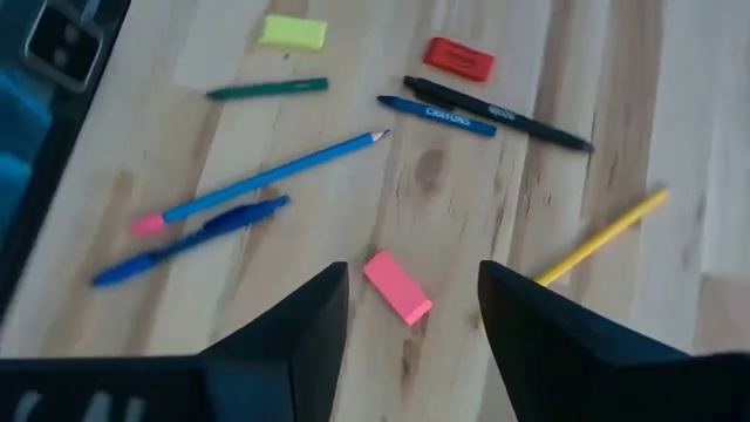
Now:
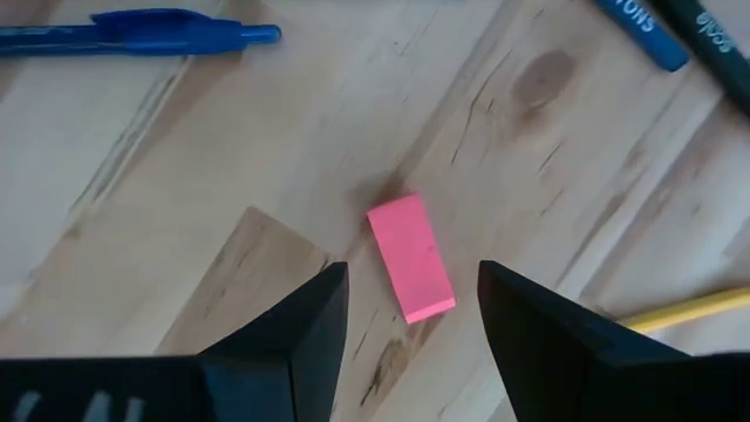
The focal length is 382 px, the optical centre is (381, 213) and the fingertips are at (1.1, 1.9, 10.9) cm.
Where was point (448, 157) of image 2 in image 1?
[395, 224]
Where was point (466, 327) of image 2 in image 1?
[448, 319]
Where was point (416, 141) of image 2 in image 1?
[375, 223]
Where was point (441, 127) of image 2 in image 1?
[385, 210]
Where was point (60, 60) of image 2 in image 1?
[188, 250]
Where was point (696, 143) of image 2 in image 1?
[529, 165]
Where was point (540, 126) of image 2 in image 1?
[437, 190]
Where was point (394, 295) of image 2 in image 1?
[395, 312]
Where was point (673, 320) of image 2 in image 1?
[570, 264]
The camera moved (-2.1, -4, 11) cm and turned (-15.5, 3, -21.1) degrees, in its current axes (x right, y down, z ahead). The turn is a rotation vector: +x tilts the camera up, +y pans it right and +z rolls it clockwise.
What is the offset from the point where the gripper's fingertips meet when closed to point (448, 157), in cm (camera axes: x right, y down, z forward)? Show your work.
Match in image 1: (395, 224)
Lens distortion: small
Corrected for the turn = (395, 224) rotated by (15.5, -3, 21.1) degrees = (390, 122)
Disparity in x = 390 - 448 = -58 px
Pixels from centre = 390 - 381 = 9 px
Depth = (focal length * move right - pixels from centre * move ahead) / disparity = (382 * (-2.1) - 9 * 11) / (-58) = (-802.2 - 99) / (-58) = -901.2 / (-58) = 15.5 cm
Right of the camera = (x - centre x) * depth / focal length = (448 - 381) * 15.5 / 382 = 2.7 cm
Down from the camera = (y - centre y) * depth / focal length = (157 - 213) * 15.5 / 382 = -2.3 cm
From the fingertips = (right, down, depth) - fingertips = (2.7, -2.3, 15.5) - (1.1, 1.9, 10.9) = (1.6, -4.2, 4.6) cm
Between the fingers? no
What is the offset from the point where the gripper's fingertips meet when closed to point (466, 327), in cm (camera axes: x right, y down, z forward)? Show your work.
Match in image 1: (448, 319)
Lens distortion: small
Corrected for the turn = (448, 319) rotated by (15.5, -3, 21.1) degrees = (403, 227)
Disparity in y = 227 - 327 = -100 px
Pixels from centre = 227 - 213 = 14 px
Depth = (focal length * move down - pixels from centre * move ahead) / disparity = (382 * (-4) - 14 * 11) / (-100) = (-1528 - 154) / (-100) = -1682 / (-100) = 16.8 cm
Right of the camera = (x - centre x) * depth / focal length = (466 - 381) * 16.8 / 382 = 3.7 cm
Down from the camera = (y - centre y) * depth / focal length = (327 - 213) * 16.8 / 382 = 5.0 cm
From the fingertips = (right, down, depth) - fingertips = (3.7, 5.0, 16.8) - (1.1, 1.9, 10.9) = (2.6, 3.1, 5.9) cm
Between the fingers? no
